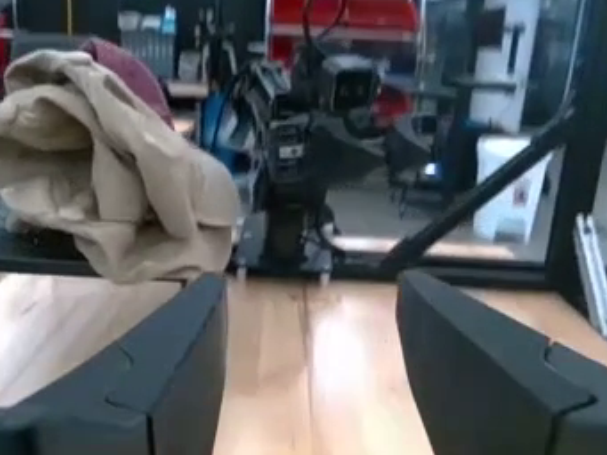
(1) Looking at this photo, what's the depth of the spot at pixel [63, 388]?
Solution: 63 mm
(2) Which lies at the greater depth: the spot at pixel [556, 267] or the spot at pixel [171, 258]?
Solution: The spot at pixel [556, 267]
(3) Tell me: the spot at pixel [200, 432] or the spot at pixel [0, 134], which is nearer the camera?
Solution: The spot at pixel [200, 432]
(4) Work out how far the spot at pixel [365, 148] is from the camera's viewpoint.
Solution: 513 mm
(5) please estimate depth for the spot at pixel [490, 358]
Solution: 74 mm
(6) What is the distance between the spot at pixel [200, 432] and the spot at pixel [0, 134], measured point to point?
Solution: 386 mm
